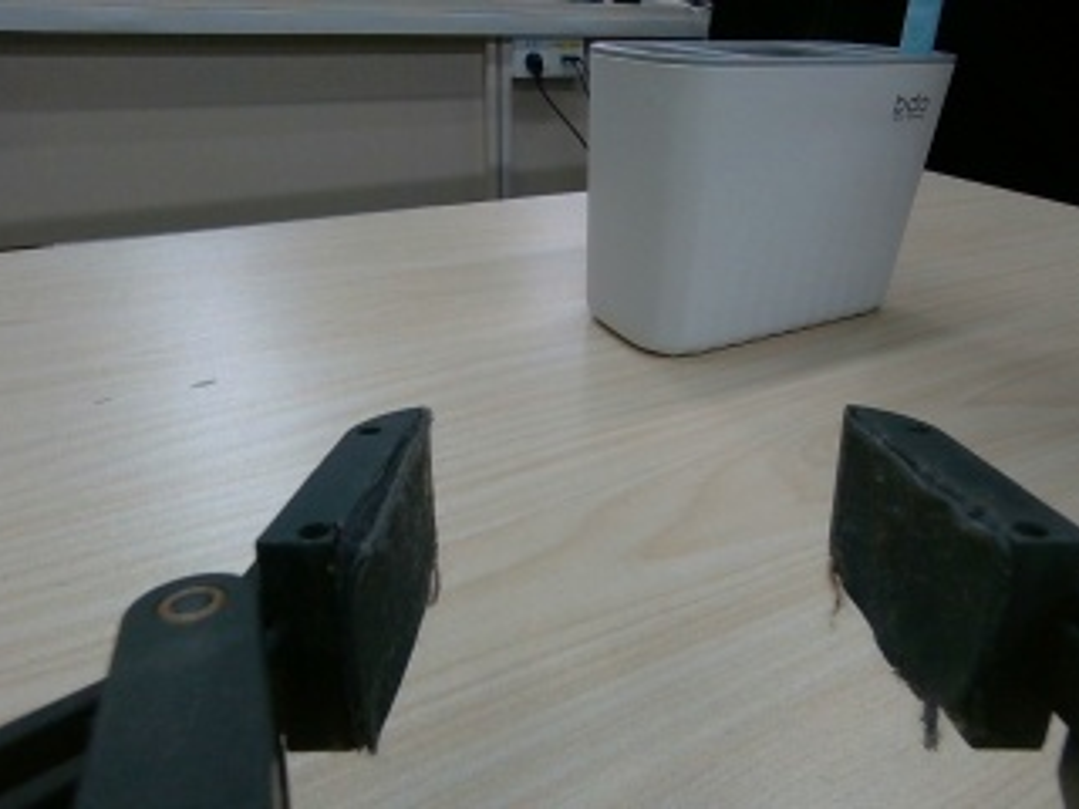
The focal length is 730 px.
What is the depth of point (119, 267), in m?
0.36
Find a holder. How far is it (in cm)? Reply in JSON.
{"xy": [763, 173], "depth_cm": 27.1}
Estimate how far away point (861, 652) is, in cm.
17.0
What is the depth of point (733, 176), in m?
0.27
